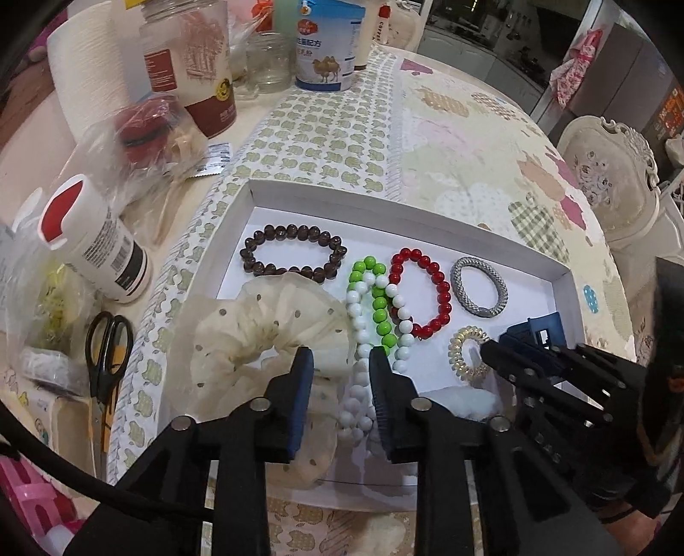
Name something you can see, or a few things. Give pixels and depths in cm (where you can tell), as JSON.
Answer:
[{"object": "plastic bag", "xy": [128, 142]}, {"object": "tray", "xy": [559, 278], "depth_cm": 22.1}]

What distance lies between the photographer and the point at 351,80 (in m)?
0.344

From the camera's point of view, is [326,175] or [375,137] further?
[375,137]

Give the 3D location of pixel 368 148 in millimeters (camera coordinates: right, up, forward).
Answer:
(31, 162, 276)

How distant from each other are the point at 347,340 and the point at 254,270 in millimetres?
88

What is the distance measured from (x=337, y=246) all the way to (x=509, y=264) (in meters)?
0.174

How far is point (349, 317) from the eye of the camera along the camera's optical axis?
167 millimetres

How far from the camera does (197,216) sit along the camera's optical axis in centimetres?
21.2

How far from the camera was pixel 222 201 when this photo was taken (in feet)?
0.725

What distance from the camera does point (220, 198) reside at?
0.222 meters

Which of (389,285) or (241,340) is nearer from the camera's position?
(241,340)

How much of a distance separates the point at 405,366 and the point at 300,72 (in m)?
0.435

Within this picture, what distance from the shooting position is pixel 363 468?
14.5 cm

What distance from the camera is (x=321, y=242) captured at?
20.6 cm

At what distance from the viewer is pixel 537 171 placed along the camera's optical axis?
13.38 inches

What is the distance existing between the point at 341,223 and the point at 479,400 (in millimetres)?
173

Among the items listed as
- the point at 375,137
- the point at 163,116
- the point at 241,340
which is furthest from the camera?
the point at 375,137

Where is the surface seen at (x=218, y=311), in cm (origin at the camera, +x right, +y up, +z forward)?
(-7.0, -1.4, 13.8)
